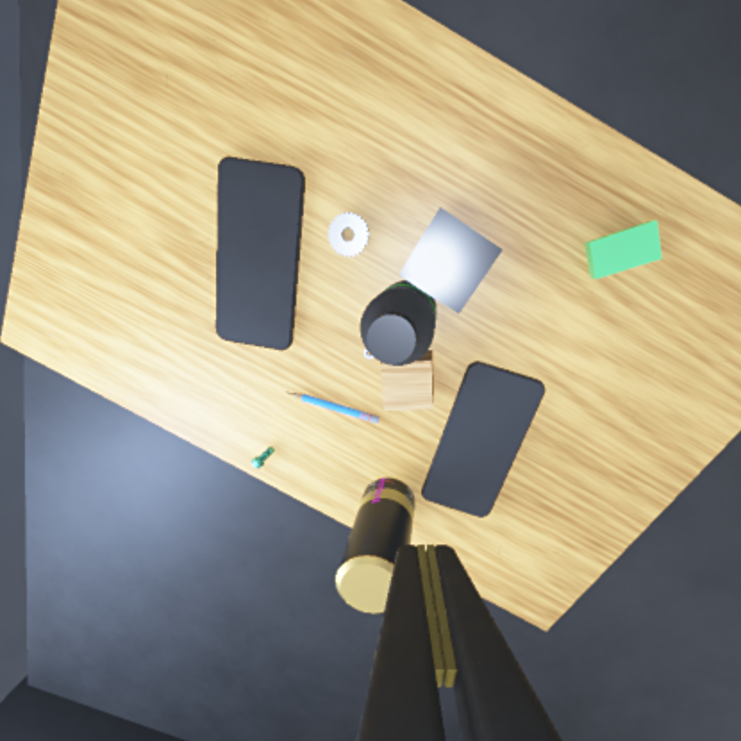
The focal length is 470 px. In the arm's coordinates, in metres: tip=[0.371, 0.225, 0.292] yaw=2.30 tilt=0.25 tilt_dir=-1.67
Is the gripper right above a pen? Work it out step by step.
Pen: pixel (336, 407)
Where the gripper would land: (437, 349)
Error right in the image ≈ -0.090 m
Error up in the image ≈ -0.058 m
Image right, in the arm's axes = (cos(yaw), sin(yaw)) = (cos(2.30), sin(2.30)) = (-0.666, 0.746)
Image up, in the arm's axes = (-sin(yaw), cos(yaw)) = (-0.746, -0.666)
Move = error right * image right + error up * image up = -0.090 * (-0.666, 0.746) + (-0.058) * (-0.746, -0.666) = (0.103, -0.029) m
Goal = tip + move = (0.371, 0.225) + (0.103, -0.029) = (0.474, 0.196) m
Distance to move = sqrt(0.103^2 + (-0.029)^2) = 0.107 m
Lined up (within 0.02 m)? 0.107 >= 0.02, so no
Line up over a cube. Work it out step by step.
Cube: pixel (409, 384)
Where the gripper would land: (437, 349)
Error right in the image ≈ -0.021 m
Error up in the image ≈ -0.022 m
Image right, in the arm's axes = (cos(yaw), sin(yaw)) = (cos(2.30), sin(2.30)) = (-0.666, 0.746)
Image up, in the arm's axes = (-sin(yaw), cos(yaw)) = (-0.746, -0.666)
Move = error right * image right + error up * image up = -0.021 * (-0.666, 0.746) + (-0.022) * (-0.746, -0.666) = (0.030, -0.001) m
Goal = tip + move = (0.371, 0.225) + (0.030, -0.001) = (0.401, 0.224) m
Distance to move = sqrt(0.030^2 + (-0.001)^2) = 0.030 m
Lined up already (within 0.02 m)? 0.030 >= 0.02, so no
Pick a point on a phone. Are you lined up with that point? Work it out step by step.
Phone: pixel (481, 438)
Where the gripper would land: (437, 349)
Error right in the image ≈ 0.045 m
Error up in the image ≈ -0.078 m
Image right, in the arm's axes = (cos(yaw), sin(yaw)) = (cos(2.30), sin(2.30)) = (-0.666, 0.746)
Image up, in the arm's axes = (-sin(yaw), cos(yaw)) = (-0.746, -0.666)
Move = error right * image right + error up * image up = 0.045 * (-0.666, 0.746) + (-0.078) * (-0.746, -0.666) = (0.028, 0.086) m
Goal = tip + move = (0.371, 0.225) + (0.028, 0.086) = (0.399, 0.311) m
Distance to move = sqrt(0.028^2 + 0.086^2) = 0.090 m
Lined up (within 0.02 m)? 0.090 >= 0.02, so no
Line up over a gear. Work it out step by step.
Gear: pixel (340, 229)
Where the gripper would land: (437, 349)
Error right in the image ≈ -0.085 m
Error up in the image ≈ 0.094 m
Image right, in the arm's axes = (cos(yaw), sin(yaw)) = (cos(2.30), sin(2.30)) = (-0.666, 0.746)
Image up, in the arm's axes = (-sin(yaw), cos(yaw)) = (-0.746, -0.666)
Move = error right * image right + error up * image up = -0.085 * (-0.666, 0.746) + 0.094 * (-0.746, -0.666) = (-0.014, -0.126) m
Goal = tip + move = (0.371, 0.225) + (-0.014, -0.126) = (0.357, 0.099) m
Distance to move = sqrt((-0.014)^2 + (-0.126)^2) = 0.127 m
Lined up already (within 0.02 m)? 0.127 >= 0.02, so no
